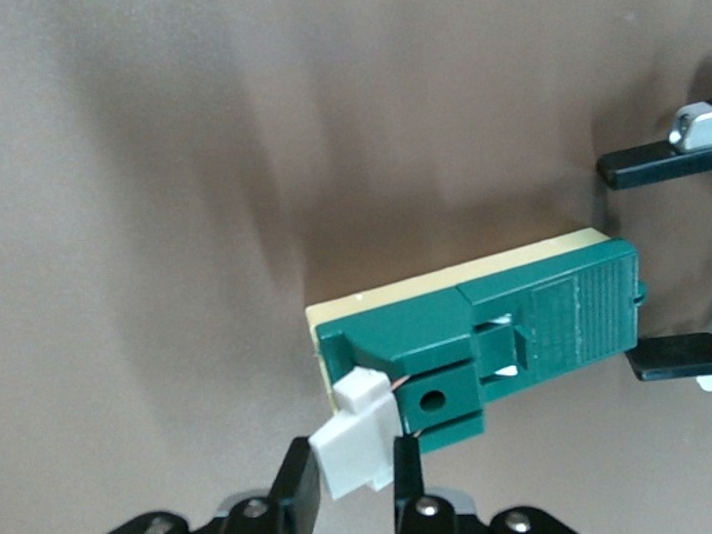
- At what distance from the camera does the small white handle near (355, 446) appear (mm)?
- 154 millimeters.
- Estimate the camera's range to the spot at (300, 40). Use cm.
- 16.6 centimeters.
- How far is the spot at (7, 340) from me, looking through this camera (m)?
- 0.181 meters.
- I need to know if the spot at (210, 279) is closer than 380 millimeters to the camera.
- Yes.
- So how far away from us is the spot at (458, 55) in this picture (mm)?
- 177 millimeters.
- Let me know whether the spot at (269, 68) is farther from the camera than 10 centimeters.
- Yes.
